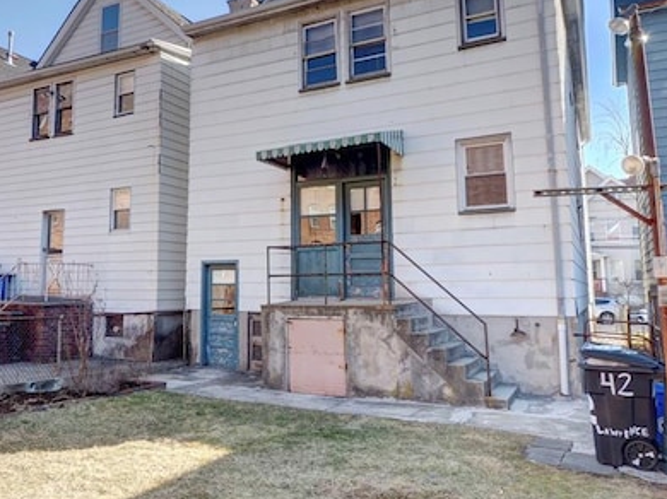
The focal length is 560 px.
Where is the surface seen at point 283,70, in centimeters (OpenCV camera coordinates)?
(-110, -385, 1163)

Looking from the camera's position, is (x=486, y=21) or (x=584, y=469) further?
(x=486, y=21)

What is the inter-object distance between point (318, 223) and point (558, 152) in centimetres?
443

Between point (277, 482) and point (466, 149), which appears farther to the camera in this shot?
point (466, 149)

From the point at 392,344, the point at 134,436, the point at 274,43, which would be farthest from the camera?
the point at 274,43

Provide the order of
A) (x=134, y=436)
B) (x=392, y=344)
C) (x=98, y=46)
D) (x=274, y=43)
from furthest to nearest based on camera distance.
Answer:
(x=98, y=46)
(x=274, y=43)
(x=392, y=344)
(x=134, y=436)

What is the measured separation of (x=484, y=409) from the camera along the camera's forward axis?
842 cm

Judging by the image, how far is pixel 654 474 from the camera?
5655mm

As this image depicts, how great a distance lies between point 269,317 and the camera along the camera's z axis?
9836 millimetres

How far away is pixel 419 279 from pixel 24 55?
18.9 m

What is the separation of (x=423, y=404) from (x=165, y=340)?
6.79 metres

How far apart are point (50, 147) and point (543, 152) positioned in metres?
12.3

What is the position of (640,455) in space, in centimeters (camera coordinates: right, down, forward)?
(282, 189, 574)

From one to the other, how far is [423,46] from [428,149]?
1997mm

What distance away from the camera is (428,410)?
27.0 feet

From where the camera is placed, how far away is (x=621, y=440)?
19.0 ft

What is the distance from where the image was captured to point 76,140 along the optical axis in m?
14.0

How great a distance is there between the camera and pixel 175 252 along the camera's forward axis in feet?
44.1

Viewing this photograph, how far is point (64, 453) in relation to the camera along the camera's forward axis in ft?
18.8

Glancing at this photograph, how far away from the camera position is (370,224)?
10810 millimetres

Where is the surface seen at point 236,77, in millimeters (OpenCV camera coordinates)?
(-2177, -3863, 12035)

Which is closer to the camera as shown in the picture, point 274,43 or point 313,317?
point 313,317

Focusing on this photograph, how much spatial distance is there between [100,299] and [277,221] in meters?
5.39
